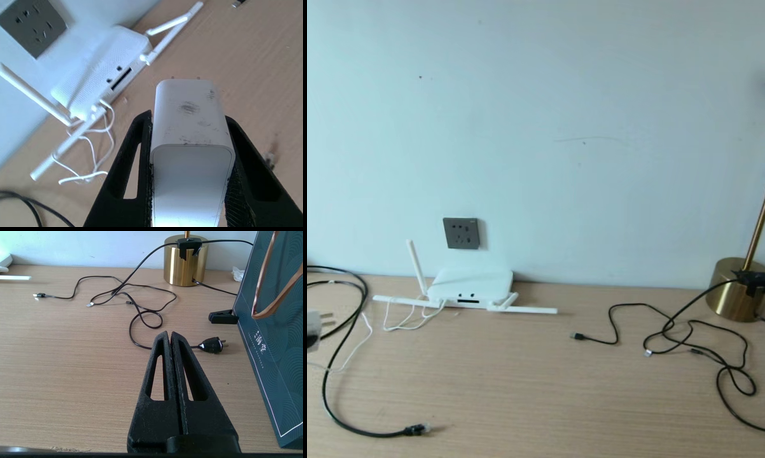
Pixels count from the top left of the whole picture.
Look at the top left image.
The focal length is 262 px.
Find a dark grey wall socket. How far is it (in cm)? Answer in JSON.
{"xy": [32, 20], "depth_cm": 42.7}
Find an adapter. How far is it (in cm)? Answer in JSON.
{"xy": [188, 145], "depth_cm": 8.4}
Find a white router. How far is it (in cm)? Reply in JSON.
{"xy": [101, 70], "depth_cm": 48.6}
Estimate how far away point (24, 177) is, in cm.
48.1
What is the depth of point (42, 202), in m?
0.443
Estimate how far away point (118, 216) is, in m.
0.073
